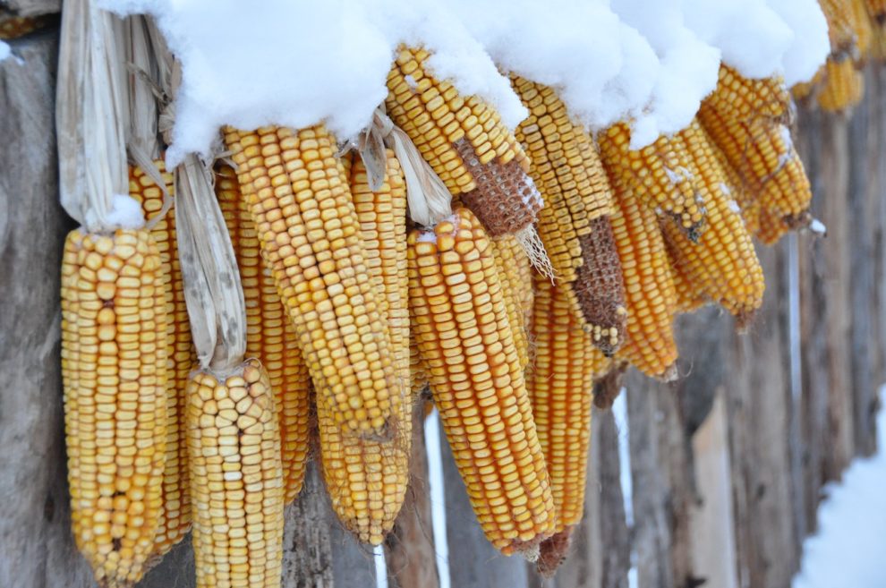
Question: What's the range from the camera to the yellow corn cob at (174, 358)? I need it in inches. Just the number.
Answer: 25.1

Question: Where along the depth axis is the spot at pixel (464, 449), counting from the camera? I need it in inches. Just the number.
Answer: 27.2

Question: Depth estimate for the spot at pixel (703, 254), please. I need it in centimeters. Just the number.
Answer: 81.8

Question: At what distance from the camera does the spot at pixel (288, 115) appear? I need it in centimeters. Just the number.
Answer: 61.5

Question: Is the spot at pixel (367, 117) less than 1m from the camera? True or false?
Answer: True

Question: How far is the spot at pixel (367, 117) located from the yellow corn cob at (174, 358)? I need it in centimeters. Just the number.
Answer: 15.4

